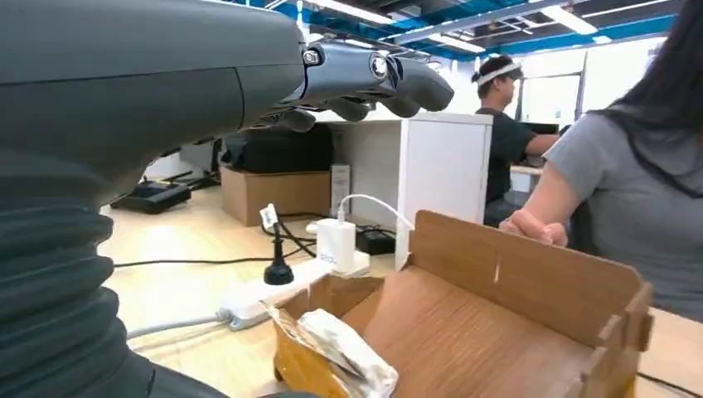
camera to the surface at (x=512, y=283) distance pls
roughly 27.0 cm
Distance from camera to the box @ (x=497, y=308): does it exceed 50 cm? Write 1 for yes and 0 for no.
0
How far does the camera sit from the surface at (x=524, y=328)?
roughly 25.6 cm
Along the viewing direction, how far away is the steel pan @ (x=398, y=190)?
There isn't a steel pan in this view.
